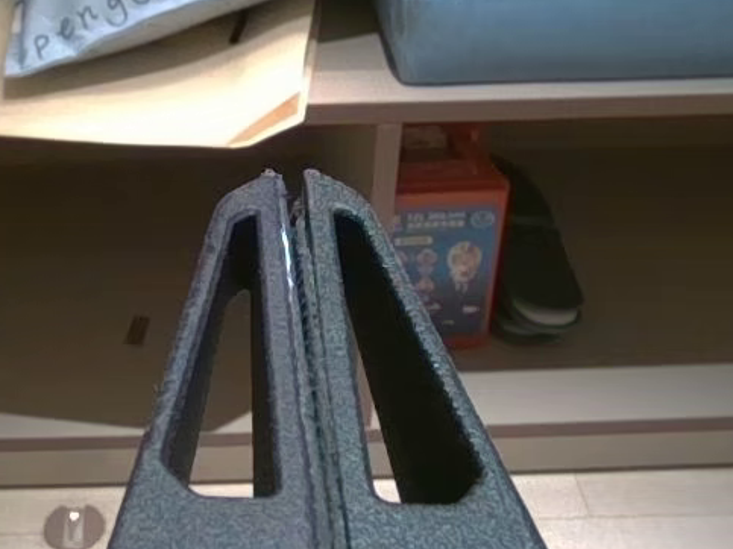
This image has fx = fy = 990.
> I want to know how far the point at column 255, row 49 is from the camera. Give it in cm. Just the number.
76.6
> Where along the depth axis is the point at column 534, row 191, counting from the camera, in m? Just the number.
1.182
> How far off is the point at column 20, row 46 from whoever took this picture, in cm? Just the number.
71.8
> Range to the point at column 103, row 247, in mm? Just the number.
1133
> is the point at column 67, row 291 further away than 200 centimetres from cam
no
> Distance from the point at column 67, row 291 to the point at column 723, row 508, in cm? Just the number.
69.7
